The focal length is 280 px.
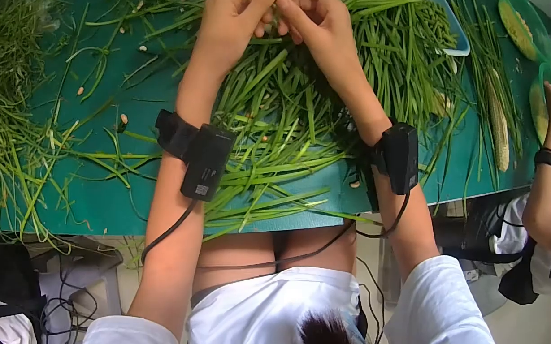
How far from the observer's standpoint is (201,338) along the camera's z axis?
14.90 inches

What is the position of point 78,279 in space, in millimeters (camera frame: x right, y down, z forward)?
(-647, 369, 697)

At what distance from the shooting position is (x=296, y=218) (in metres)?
0.343

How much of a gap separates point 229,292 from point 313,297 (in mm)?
145

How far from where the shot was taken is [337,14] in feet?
0.771

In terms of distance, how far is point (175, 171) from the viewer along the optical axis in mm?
263

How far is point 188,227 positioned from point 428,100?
1.181 ft

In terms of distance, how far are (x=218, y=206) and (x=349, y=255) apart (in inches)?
11.38

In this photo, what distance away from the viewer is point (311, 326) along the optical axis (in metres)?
0.284

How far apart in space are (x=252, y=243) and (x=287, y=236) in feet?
0.275

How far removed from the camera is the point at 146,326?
19.7cm

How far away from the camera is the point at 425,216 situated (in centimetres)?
31.8

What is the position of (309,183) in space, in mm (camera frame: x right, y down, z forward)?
(43, 15, 349)

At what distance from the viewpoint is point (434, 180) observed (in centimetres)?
37.3

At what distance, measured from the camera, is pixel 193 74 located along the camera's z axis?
0.245 m

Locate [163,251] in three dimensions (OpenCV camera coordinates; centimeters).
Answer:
(-11.7, 8.6, 26.5)
